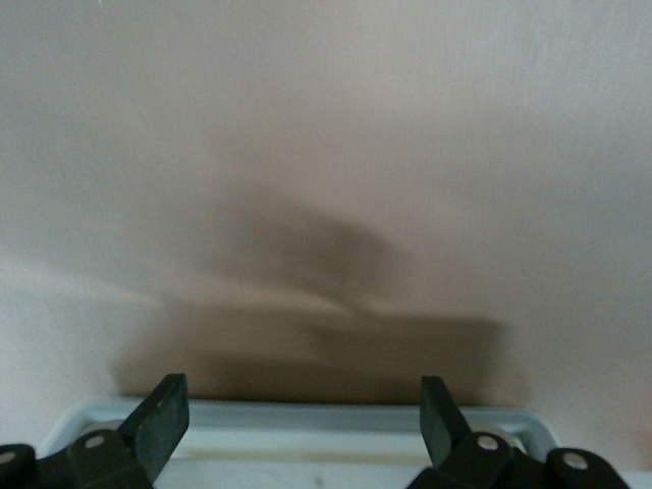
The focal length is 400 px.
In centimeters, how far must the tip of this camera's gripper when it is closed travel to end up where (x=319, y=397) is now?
8.5

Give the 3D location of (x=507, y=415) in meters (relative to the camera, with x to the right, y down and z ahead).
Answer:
(0.102, 0.095, 0.225)

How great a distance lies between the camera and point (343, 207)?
0.174 metres

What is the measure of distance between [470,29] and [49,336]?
0.262m

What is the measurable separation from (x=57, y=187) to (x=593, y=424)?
0.325 meters

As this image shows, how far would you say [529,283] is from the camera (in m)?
0.191

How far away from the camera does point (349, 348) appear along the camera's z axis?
0.219 meters

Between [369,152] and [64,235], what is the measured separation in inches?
5.93

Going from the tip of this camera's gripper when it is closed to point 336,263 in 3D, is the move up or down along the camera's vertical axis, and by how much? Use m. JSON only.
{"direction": "up", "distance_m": 0.055}

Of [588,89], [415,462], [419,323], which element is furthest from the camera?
[415,462]

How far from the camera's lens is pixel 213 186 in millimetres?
172

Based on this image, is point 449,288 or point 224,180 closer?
point 224,180

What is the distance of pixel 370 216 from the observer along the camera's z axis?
0.176 m

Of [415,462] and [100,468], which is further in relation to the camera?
[415,462]

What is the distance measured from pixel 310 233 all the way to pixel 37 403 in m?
0.229

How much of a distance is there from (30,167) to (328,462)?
224 millimetres

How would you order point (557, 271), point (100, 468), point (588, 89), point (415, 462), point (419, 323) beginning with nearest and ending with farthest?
1. point (100, 468)
2. point (588, 89)
3. point (557, 271)
4. point (419, 323)
5. point (415, 462)

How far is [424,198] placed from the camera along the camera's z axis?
6.71 inches

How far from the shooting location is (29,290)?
0.684ft

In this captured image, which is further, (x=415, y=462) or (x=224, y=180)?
(x=415, y=462)

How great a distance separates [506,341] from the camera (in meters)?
0.211

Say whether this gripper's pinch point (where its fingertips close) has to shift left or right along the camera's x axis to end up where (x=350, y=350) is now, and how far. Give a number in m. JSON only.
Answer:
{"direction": "right", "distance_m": 0.022}

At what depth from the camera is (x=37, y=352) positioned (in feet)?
0.767

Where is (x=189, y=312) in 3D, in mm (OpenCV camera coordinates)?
(-75, 34, 211)

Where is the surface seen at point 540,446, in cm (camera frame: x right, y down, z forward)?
(11.2, 10.5, 20.7)

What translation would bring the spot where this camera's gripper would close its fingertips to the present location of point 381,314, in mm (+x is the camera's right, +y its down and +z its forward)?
(37, -28, 41)

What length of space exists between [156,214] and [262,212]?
0.162 ft
